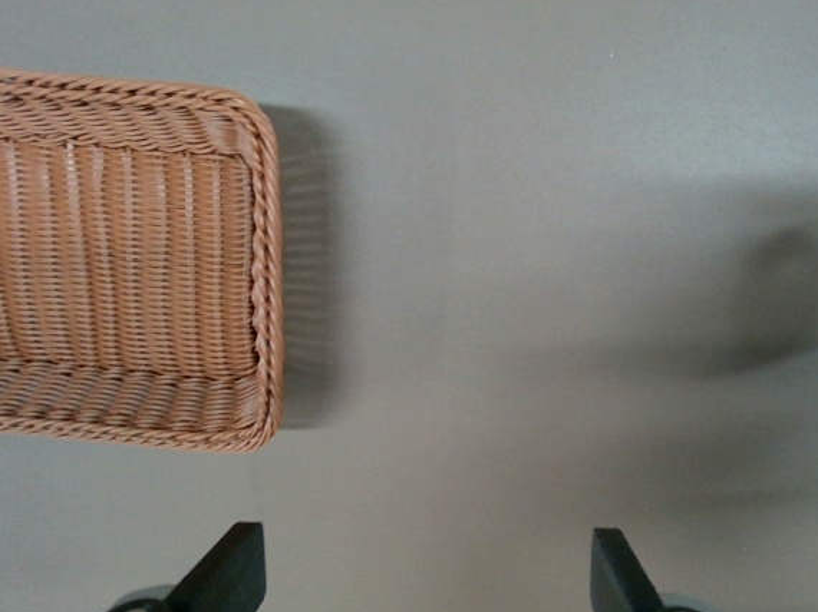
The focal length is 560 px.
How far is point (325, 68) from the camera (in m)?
0.388
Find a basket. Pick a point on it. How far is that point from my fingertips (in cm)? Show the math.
Where the fingertips would meet: pixel (428, 557), depth ~ 16.4 cm
Basket: pixel (267, 255), depth ~ 36.3 cm
Ahead = object depth - fingertip depth = 36.3 - 16.4 = 19.9 cm
Right of the fingertips ~ -11.8 cm
Down from the fingertips ~ -12.2 cm
Straight-line distance = sqrt(ahead**2 + right**2 + down**2) = sqrt(19.9**2 + (-11.8)**2 + (-12.2)**2) = 26.2 cm
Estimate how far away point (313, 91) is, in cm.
39.2
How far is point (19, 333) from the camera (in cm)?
43.9
